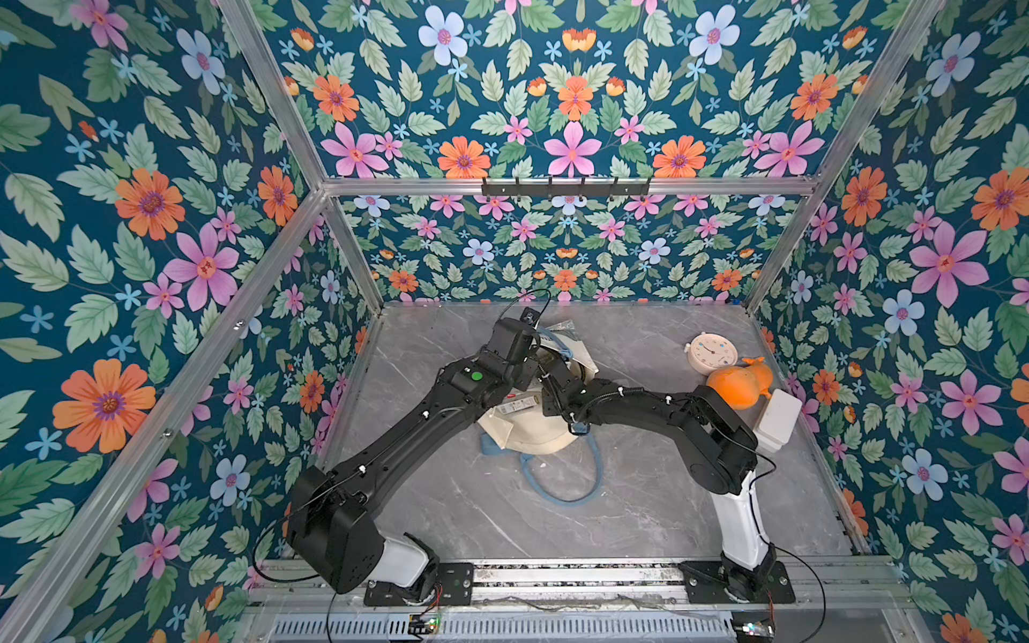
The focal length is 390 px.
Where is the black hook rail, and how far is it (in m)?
(518, 191), 0.940 m
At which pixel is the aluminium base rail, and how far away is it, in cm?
(495, 587), 77.2 cm
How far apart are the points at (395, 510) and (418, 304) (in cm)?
64.2
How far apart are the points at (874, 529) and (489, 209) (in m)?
1.133
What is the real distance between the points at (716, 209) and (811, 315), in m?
0.362
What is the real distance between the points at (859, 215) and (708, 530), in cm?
75.2
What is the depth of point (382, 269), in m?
1.168
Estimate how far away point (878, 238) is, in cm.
79.7
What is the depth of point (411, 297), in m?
1.263
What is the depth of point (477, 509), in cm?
85.3
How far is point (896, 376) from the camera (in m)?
0.769
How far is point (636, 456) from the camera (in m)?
0.932
